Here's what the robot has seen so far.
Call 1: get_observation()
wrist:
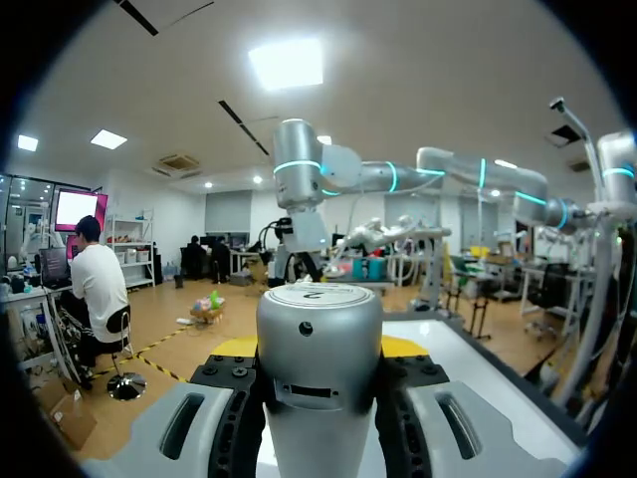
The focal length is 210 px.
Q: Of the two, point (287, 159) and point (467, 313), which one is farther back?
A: Point (467, 313).
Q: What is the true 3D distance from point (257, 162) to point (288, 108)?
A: About 1.91 metres.
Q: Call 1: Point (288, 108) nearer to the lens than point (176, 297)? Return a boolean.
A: True
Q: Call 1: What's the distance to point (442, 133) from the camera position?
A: About 2.39 metres.
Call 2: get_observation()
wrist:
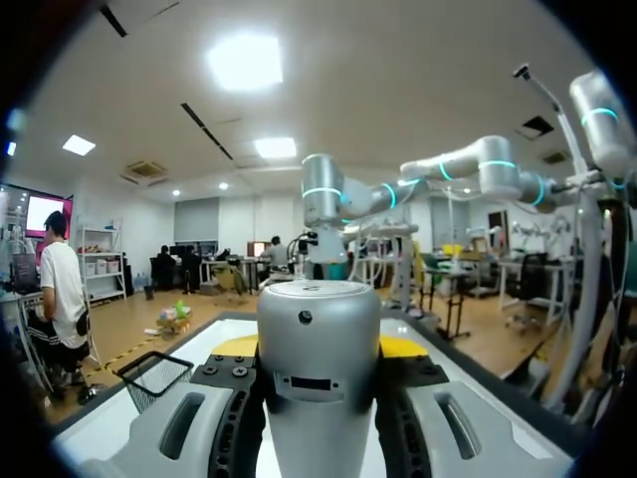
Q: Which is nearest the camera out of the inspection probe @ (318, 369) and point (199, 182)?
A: The inspection probe @ (318, 369).
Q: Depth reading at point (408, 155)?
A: About 3.33 metres.
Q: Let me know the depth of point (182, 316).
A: About 2.07 metres.
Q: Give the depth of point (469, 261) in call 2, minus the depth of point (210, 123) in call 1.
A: 1.29 metres.
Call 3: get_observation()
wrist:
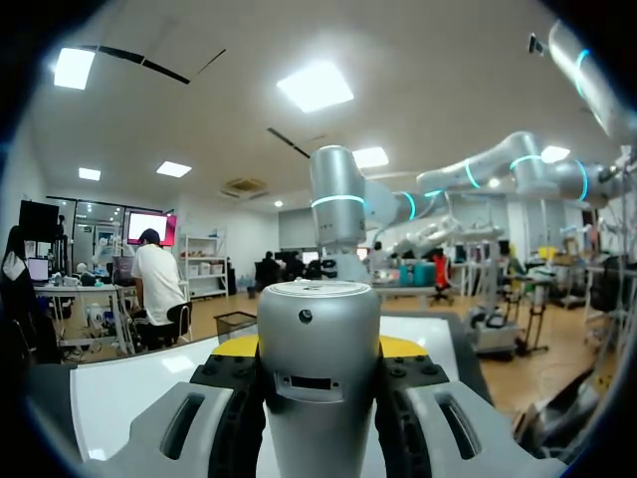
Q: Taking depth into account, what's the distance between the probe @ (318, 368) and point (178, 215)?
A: About 5.29 metres.
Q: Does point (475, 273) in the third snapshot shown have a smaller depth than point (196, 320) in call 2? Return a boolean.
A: False
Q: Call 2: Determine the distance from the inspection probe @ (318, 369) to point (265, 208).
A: About 5.07 metres.
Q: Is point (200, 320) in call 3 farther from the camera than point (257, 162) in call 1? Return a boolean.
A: False
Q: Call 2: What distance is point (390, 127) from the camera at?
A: About 2.51 metres.
